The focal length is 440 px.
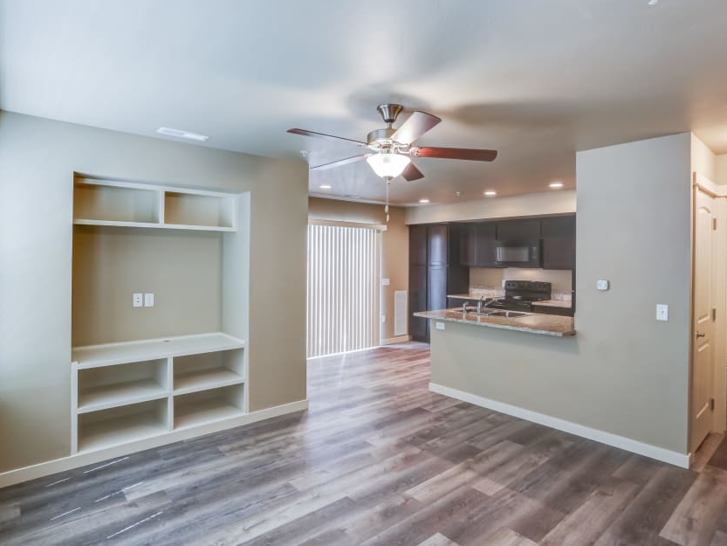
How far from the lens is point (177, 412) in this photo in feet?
13.2

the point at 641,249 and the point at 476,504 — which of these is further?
the point at 641,249

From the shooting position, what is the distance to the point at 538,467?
10.4ft

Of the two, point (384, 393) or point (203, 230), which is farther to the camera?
point (384, 393)

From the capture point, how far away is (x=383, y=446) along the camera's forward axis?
139 inches

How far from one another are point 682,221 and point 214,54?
3247 millimetres

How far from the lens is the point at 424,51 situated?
6.56ft

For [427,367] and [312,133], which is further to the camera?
[427,367]

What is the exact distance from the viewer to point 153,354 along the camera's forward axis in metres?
3.52

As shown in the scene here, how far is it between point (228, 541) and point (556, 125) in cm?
326

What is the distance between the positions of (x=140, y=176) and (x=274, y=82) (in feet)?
5.48

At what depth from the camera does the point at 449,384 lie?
4856mm

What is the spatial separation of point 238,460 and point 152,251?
194cm

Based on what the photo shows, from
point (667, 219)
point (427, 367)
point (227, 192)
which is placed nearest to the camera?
point (667, 219)

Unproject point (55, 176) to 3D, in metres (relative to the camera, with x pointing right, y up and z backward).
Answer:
(-2.11, 0.66, -3.10)

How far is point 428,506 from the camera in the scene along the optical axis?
8.77 feet

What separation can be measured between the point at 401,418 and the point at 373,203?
4.14 metres

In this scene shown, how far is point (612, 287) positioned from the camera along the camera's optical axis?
3565 mm

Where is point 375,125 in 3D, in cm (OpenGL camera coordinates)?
(9, 103, -310)

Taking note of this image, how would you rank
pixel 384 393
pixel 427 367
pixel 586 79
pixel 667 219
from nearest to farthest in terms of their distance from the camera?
pixel 586 79
pixel 667 219
pixel 384 393
pixel 427 367

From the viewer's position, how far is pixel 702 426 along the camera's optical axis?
11.6 feet

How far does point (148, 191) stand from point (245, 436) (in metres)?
2.24

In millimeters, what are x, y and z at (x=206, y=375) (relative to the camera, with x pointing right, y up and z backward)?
(-1442, -939, -4117)
